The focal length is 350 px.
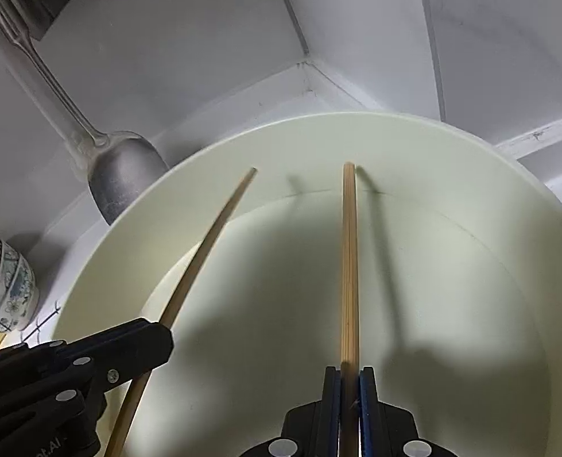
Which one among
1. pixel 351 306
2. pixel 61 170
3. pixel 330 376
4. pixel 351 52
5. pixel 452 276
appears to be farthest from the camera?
pixel 61 170

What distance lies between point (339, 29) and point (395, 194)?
5.73 inches

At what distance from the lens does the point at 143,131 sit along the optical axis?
38.9 cm

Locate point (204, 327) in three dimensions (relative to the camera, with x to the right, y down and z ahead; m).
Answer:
(-0.048, 0.059, 0.208)

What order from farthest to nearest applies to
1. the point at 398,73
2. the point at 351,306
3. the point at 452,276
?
the point at 398,73
the point at 452,276
the point at 351,306

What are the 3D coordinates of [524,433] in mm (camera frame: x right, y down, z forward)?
(98, 81, 100)

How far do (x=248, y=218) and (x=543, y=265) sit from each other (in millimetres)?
187

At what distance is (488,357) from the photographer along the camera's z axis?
0.128 meters

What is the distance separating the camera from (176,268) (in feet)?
0.827

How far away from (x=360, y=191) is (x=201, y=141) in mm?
254

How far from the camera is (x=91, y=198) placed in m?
0.412

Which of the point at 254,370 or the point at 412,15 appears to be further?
the point at 254,370

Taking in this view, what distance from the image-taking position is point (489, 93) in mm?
159

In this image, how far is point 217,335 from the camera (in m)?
0.200

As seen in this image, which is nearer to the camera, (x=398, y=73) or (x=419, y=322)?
(x=419, y=322)

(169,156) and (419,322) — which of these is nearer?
(419,322)

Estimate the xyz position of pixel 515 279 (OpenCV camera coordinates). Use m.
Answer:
(0.111, 0.021, 0.141)

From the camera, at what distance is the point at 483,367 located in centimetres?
12.7

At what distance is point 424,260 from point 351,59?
175mm

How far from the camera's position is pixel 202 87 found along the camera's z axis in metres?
0.378

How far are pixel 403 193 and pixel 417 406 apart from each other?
119mm

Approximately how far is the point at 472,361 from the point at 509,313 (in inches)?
1.19

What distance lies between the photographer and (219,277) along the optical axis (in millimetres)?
228
